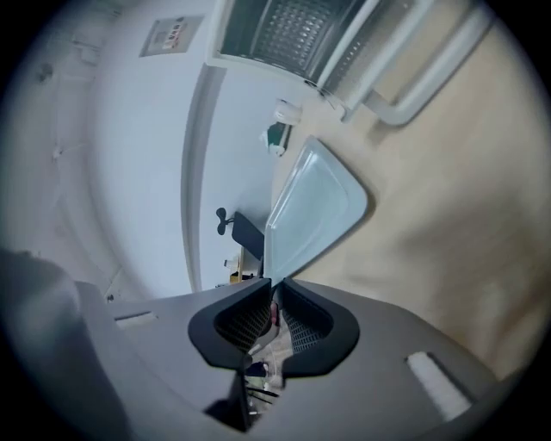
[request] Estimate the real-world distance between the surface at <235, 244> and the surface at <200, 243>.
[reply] 0.47 m
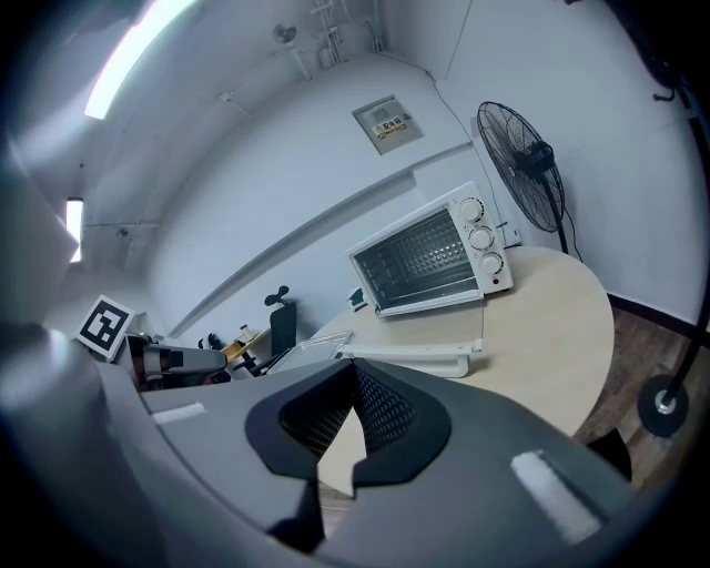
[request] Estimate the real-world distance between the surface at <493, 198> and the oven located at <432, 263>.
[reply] 1.21 m
